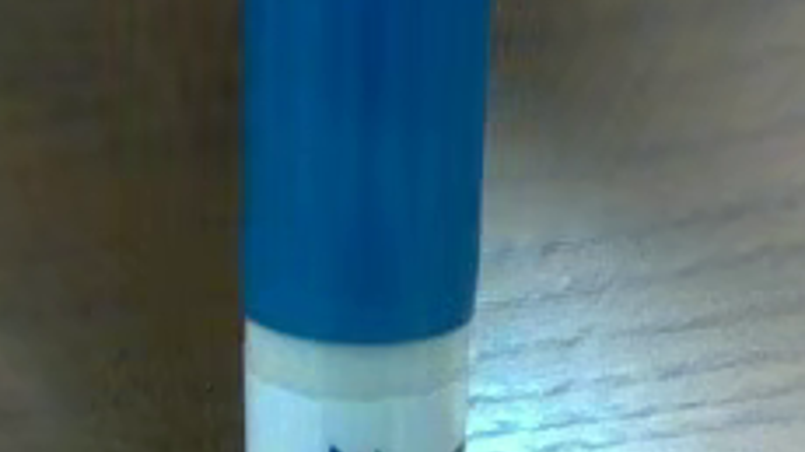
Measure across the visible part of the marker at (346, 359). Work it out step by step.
Real size ≈ 1.4 cm
Edges: (248, 358), (468, 361)
Size in the image = √((468 - 248)² + (361 - 358)²) = 220 px
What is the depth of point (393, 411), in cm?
6.9
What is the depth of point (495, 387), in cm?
9.4
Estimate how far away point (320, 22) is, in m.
0.062
